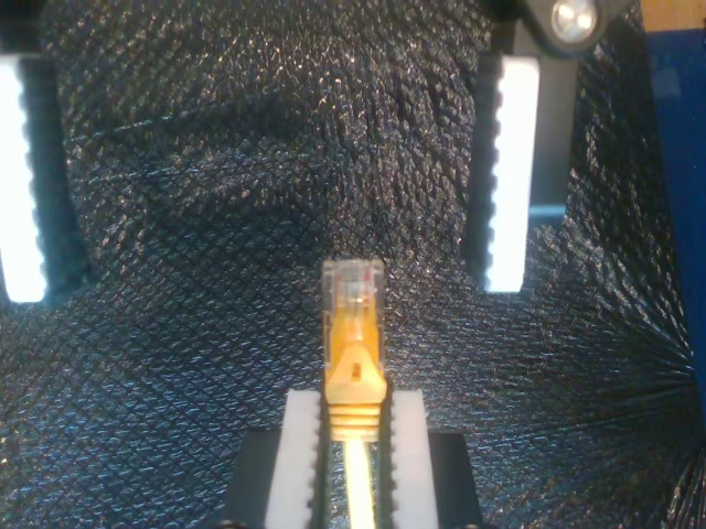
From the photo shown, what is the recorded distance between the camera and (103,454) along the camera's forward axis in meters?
0.42

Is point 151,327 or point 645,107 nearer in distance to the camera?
point 151,327

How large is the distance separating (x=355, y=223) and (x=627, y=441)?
23.5cm

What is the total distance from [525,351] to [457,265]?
0.07m

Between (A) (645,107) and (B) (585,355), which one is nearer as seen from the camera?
(B) (585,355)

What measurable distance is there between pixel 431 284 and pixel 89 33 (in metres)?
0.29

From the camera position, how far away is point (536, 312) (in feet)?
1.52

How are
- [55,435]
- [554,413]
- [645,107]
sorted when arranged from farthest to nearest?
[645,107] > [554,413] > [55,435]

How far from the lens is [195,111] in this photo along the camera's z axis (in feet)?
1.50

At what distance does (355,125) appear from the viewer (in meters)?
0.47

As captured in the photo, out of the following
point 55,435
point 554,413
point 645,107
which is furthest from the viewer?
point 645,107

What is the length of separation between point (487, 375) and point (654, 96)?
24.7 cm

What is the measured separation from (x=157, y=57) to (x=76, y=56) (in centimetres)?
5.2

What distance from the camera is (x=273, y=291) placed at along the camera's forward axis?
45.0 centimetres

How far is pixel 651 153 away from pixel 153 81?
1.168 feet

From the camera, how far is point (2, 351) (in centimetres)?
43.0

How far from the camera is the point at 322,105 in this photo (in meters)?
0.47

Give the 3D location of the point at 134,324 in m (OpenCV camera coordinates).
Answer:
(-0.148, 0.041, 0.439)

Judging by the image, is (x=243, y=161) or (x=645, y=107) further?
(x=645, y=107)

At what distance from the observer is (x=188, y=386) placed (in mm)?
437

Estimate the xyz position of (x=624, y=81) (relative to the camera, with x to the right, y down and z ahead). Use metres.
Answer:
(0.193, -0.133, 0.497)

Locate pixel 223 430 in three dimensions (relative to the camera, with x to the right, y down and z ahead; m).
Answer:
(-0.089, 0.109, 0.434)

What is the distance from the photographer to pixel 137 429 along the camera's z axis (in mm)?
430
